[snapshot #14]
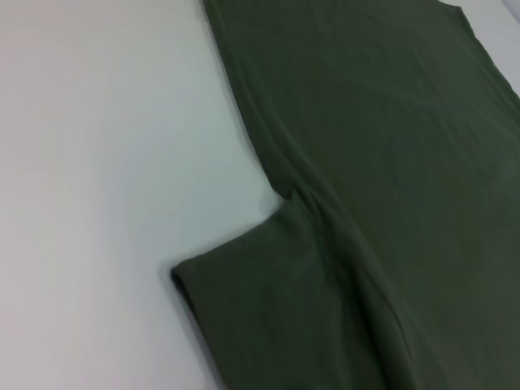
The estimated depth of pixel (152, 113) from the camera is 27.8 cm.
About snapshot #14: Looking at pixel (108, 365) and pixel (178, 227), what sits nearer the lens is pixel (108, 365).
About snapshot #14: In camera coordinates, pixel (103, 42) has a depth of 29.2 cm.
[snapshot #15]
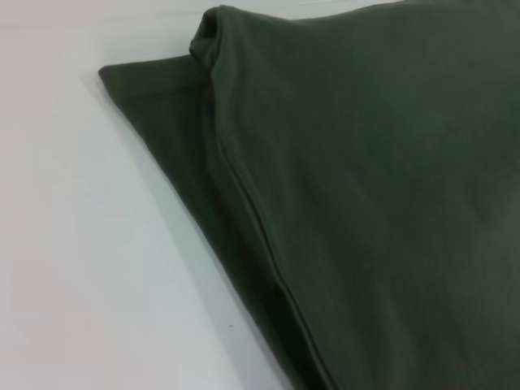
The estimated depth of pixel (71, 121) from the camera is 23.5 cm.
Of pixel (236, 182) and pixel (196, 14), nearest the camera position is pixel (236, 182).
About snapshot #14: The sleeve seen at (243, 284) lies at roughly 23.9 cm from the camera.
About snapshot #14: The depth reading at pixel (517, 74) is 76.8 cm.
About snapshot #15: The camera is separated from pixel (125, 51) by 26.6 cm.
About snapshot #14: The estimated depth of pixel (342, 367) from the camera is 24.2 cm.
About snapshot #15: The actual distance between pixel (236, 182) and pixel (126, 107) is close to 6.7 cm.
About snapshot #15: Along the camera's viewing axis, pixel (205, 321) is 20.3 cm out.
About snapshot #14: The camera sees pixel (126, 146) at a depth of 25.4 cm.
